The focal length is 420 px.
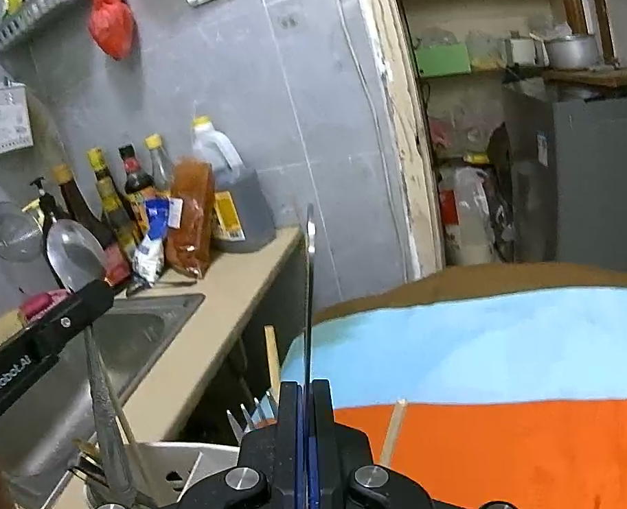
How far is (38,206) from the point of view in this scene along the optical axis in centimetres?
76.7

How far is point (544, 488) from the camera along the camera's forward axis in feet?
0.80

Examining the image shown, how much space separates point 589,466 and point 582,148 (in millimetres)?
924

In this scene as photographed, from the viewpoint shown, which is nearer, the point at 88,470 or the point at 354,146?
the point at 88,470

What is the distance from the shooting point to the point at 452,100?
1.81 m

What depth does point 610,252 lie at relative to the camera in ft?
3.33

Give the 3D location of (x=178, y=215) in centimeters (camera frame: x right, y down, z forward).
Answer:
(-23.6, -7.1, 71.4)

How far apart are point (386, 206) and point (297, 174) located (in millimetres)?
172

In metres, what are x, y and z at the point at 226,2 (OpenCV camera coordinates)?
(-0.147, -0.447, 0.637)

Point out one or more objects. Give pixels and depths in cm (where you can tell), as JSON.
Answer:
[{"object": "striped cloth", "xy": [533, 441], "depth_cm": 28.2}, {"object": "white utensil holder", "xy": [183, 462], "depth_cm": 22.6}, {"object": "table knife", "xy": [310, 297]}]

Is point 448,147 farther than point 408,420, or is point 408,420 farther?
point 448,147

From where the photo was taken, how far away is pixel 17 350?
12.3cm

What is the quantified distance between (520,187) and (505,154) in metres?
0.19

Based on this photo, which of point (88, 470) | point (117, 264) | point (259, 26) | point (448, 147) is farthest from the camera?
point (448, 147)

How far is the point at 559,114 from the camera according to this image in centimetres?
88.5

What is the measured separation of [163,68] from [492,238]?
1.41 meters

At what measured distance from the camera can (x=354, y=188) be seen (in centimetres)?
75.9

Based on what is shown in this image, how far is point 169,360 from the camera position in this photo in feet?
1.68
